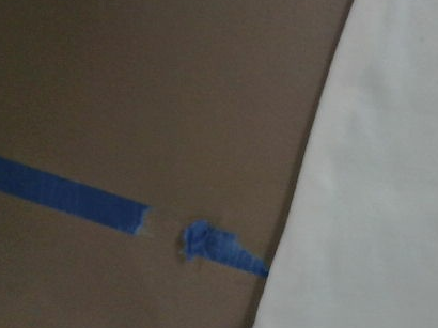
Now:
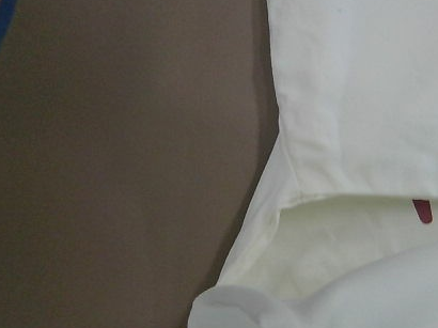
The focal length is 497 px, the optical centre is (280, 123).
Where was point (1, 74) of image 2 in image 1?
out of view
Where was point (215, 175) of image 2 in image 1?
out of view
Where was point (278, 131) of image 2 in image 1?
out of view
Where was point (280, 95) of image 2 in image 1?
out of view
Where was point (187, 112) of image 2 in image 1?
out of view
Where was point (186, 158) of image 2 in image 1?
out of view
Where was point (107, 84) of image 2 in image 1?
out of view
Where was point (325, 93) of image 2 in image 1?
out of view
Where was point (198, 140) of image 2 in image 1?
out of view
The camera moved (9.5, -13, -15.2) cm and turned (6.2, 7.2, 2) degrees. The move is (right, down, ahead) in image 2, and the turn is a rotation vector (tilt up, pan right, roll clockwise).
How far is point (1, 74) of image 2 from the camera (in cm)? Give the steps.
In image 1: out of view, so can't triangulate
Estimated depth ≈ 31.5 cm
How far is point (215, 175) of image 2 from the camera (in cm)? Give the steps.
In image 1: out of view, so can't triangulate
Estimated depth ≈ 33.0 cm
